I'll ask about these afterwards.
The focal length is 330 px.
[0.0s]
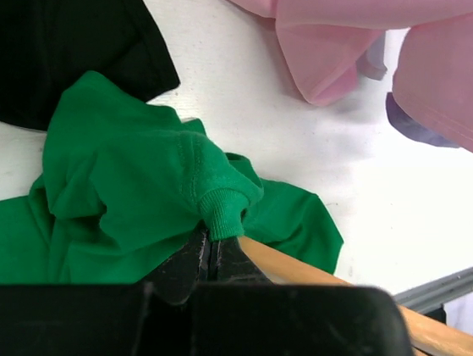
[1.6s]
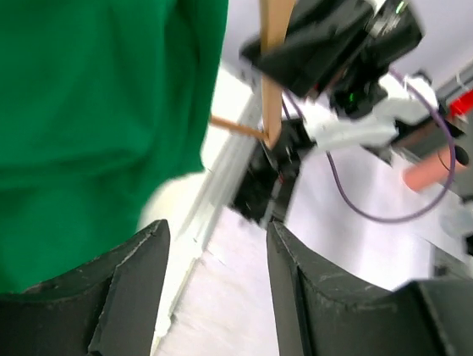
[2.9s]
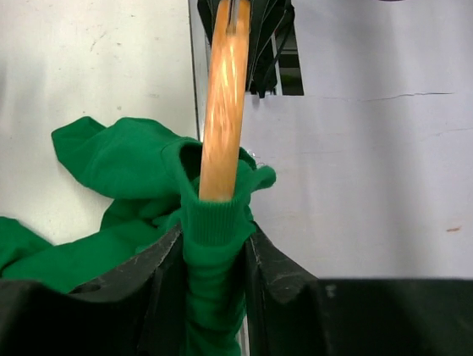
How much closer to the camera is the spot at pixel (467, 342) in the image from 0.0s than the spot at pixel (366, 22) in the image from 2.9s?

0.448 m

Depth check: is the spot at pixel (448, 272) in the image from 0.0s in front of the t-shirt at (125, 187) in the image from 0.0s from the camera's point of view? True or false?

False

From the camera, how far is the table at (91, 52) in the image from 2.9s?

0.481 m

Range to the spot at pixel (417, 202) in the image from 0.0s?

0.514 m

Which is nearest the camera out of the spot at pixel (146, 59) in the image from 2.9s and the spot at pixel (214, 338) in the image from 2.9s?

The spot at pixel (214, 338) in the image from 2.9s

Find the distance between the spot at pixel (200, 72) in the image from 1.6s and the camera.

0.230 m

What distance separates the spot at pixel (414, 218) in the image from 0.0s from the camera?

0.512 m

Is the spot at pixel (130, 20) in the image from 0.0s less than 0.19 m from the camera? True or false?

False

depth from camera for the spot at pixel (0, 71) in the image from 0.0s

0.251 m

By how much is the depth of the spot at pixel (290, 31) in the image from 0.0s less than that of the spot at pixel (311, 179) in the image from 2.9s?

0.164 m

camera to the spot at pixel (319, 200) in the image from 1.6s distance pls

0.709 m

